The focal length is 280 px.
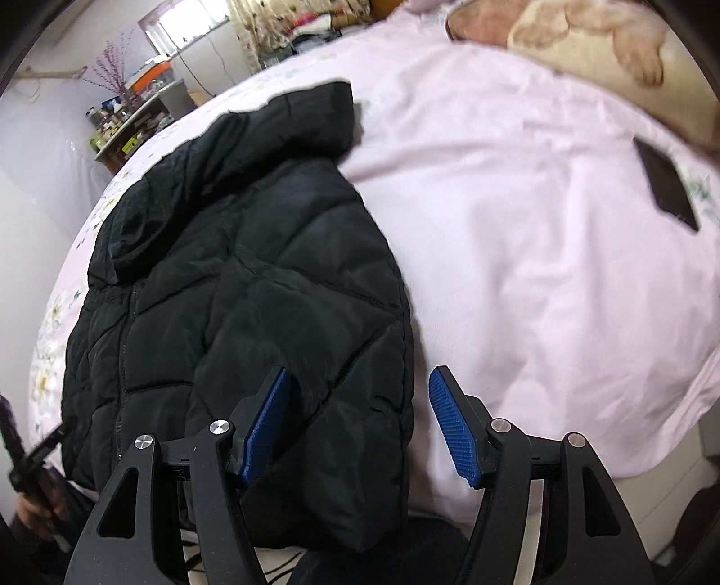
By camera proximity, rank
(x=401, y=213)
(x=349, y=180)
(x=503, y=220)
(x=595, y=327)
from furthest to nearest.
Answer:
(x=349, y=180), (x=401, y=213), (x=503, y=220), (x=595, y=327)

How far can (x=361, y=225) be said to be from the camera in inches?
6.04

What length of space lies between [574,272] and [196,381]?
0.24m

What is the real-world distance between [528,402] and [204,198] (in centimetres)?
33.6

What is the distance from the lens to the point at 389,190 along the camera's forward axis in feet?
0.69

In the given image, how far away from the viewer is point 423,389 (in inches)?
5.38

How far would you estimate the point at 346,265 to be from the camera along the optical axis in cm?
13.8

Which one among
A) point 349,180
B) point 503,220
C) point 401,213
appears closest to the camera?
point 503,220

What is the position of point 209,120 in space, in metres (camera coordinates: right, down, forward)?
(-0.424, -0.521, 0.591)

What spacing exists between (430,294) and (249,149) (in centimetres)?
23.7

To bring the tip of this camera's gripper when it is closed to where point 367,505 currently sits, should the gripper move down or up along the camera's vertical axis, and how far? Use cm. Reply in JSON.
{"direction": "down", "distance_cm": 3.6}

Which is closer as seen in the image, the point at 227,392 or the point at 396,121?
the point at 227,392

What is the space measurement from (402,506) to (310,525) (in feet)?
0.12

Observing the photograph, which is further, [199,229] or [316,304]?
[199,229]

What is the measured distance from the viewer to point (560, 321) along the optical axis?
0.13 metres

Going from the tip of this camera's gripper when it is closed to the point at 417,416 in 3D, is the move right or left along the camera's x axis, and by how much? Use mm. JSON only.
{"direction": "right", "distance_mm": 30}

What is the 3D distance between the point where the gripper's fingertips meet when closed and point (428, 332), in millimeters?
46

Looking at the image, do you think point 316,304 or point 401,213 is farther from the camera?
point 401,213

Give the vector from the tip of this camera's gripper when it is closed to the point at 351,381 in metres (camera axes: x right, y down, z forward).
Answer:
(-0.003, -0.005, -0.023)

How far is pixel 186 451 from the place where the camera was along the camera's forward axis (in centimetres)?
6.2

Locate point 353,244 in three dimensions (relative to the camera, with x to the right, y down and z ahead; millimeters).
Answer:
(-2, -30, 144)

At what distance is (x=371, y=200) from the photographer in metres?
0.21

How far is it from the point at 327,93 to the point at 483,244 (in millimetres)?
259

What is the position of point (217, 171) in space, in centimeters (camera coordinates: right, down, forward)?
(-15.1, -14.2, 25.1)

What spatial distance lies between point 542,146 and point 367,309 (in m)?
0.24

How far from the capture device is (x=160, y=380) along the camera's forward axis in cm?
15.0

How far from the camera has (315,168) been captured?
8.71 inches
